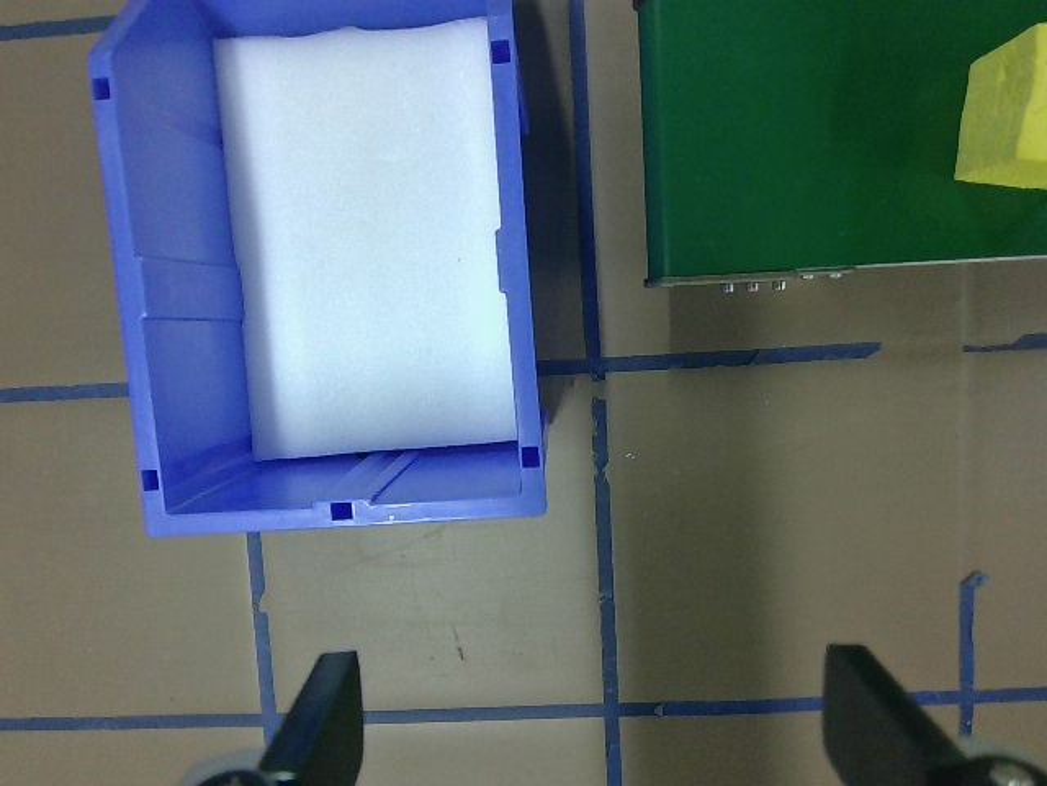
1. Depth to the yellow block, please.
Roughly 0.366 m
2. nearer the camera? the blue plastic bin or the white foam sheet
The blue plastic bin
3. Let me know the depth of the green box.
Roughly 0.410 m
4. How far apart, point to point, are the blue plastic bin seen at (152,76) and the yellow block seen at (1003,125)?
Roughly 0.428 m
